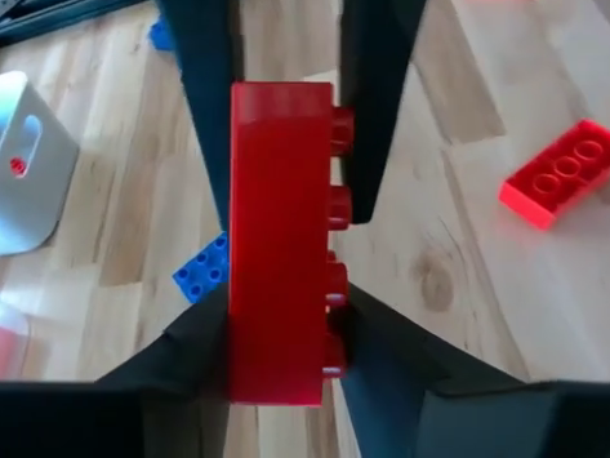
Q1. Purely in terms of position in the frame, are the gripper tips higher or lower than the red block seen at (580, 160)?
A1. lower

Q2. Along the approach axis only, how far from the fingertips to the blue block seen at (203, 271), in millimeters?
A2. ~152 mm

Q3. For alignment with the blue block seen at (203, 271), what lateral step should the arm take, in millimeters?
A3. left: 42 mm

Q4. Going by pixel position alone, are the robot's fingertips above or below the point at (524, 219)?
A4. below

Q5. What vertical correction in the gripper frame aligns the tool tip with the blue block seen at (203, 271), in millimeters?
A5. down: 64 mm

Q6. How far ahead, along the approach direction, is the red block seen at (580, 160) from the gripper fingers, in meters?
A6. ~0.136 m

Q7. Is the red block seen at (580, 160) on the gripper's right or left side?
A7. right

